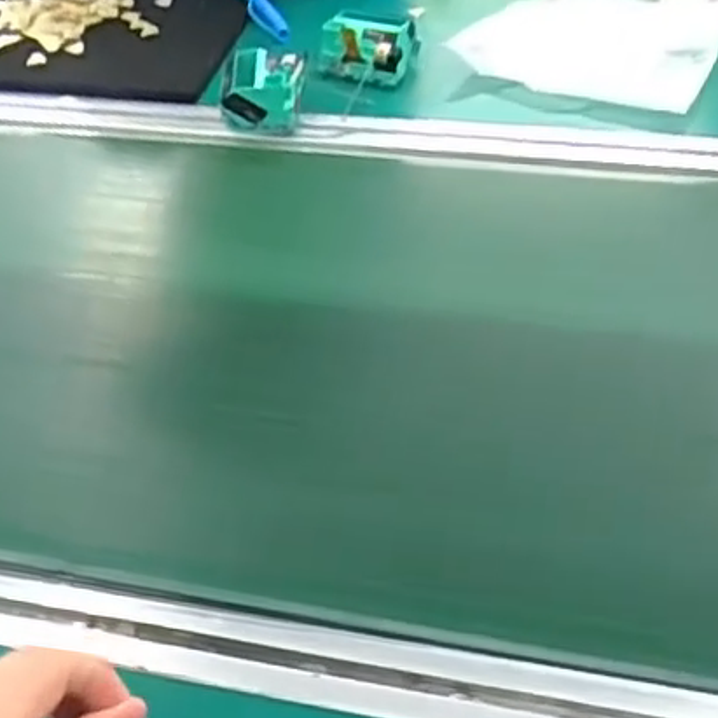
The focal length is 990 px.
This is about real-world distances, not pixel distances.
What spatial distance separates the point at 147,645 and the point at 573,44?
0.625m

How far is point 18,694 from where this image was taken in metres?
0.331

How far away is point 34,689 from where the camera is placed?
0.335 m

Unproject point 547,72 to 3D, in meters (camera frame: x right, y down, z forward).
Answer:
(0.151, -0.230, 0.819)

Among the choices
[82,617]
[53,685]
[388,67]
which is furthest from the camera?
[388,67]

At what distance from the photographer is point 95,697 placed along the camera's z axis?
14.08 inches

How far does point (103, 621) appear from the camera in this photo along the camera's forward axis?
1.522 ft

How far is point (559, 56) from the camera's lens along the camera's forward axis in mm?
831

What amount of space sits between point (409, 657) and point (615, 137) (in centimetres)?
46.6

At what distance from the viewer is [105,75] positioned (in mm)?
835

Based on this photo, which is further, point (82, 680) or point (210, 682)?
point (210, 682)

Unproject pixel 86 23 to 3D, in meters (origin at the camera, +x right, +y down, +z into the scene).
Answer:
(-0.248, -0.305, 0.898)

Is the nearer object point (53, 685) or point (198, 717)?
point (53, 685)

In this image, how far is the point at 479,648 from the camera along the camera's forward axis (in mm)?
473

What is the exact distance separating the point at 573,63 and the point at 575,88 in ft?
0.088

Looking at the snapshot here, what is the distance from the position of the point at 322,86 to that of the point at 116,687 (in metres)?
0.591

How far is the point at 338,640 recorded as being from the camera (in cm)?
47.2

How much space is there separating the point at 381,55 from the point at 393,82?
0.97 inches

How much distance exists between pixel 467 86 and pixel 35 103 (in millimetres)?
362

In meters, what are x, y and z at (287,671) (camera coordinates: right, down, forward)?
(-0.032, 0.139, 0.433)

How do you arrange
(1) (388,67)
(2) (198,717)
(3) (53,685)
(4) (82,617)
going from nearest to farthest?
(3) (53,685), (2) (198,717), (4) (82,617), (1) (388,67)

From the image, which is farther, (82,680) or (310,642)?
(310,642)

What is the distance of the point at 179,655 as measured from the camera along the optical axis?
17.49 inches
